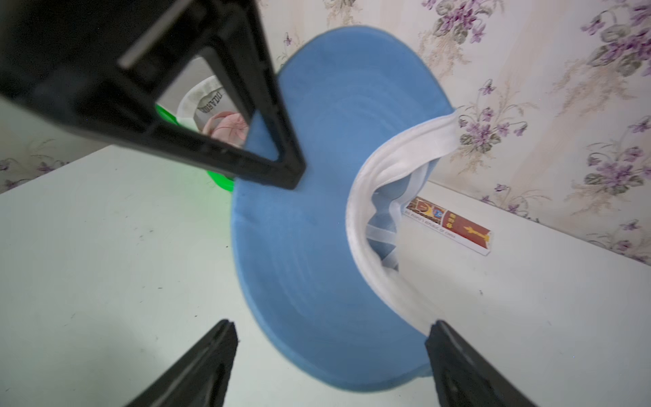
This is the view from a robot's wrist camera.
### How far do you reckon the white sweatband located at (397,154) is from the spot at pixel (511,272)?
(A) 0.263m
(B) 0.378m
B

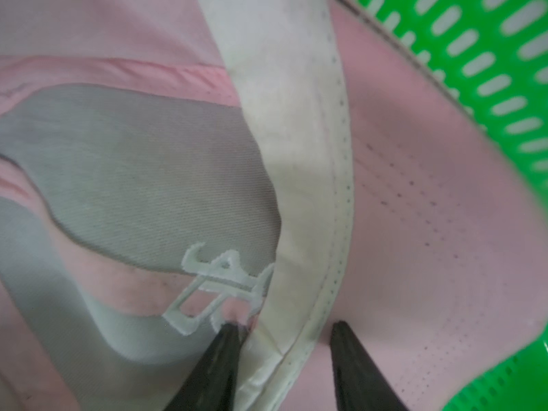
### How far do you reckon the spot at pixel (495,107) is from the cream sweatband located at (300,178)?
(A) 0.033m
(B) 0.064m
B

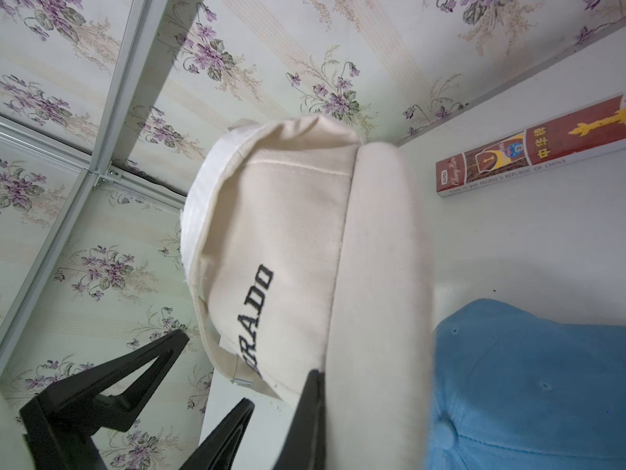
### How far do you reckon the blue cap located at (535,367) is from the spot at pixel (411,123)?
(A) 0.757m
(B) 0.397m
B

